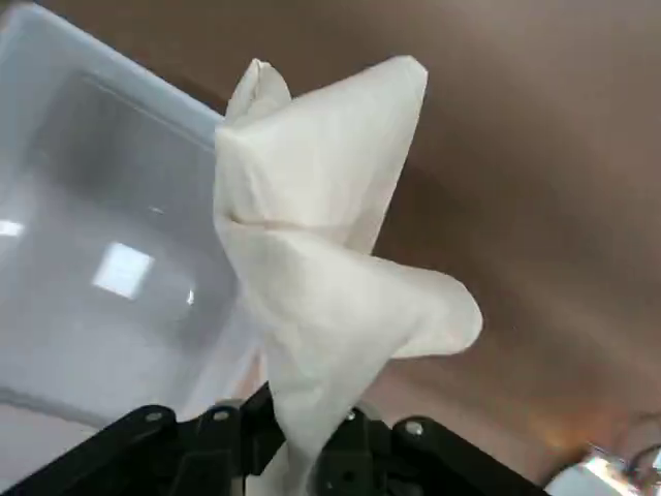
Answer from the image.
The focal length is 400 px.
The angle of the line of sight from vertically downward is 18 deg.
